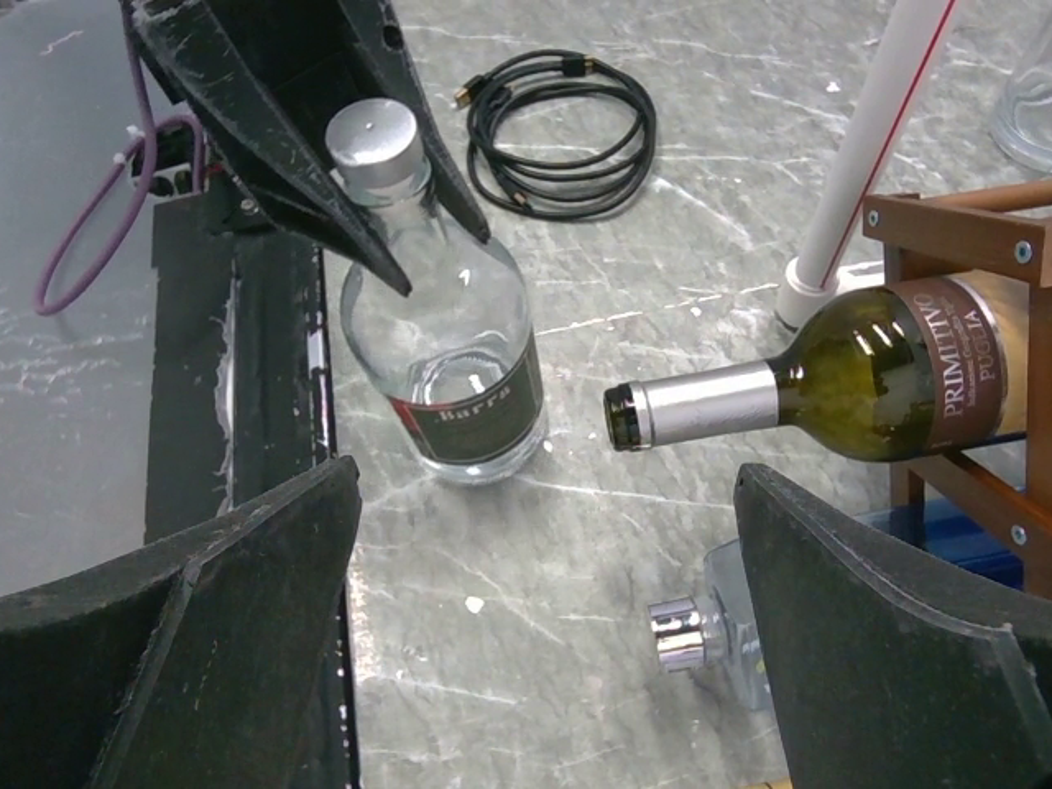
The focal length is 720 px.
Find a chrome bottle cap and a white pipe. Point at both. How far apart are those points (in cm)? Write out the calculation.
Chrome bottle cap: at (676, 617), depth ≈ 32.5 cm
White pipe: at (863, 147), depth ≈ 34.3 cm
Difference across the image ≈ 24.0 cm
Depth difference = 34.3 − 32.5 = 1.8 cm
Distance = √(difference across the image² + depth difference²) = √(24.0² + 1.8²) = 24.1 cm
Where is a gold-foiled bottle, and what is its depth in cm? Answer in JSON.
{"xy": [893, 378], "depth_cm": 27.4}
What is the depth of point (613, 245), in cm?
52.7
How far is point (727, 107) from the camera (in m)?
0.591
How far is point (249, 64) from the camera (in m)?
0.260
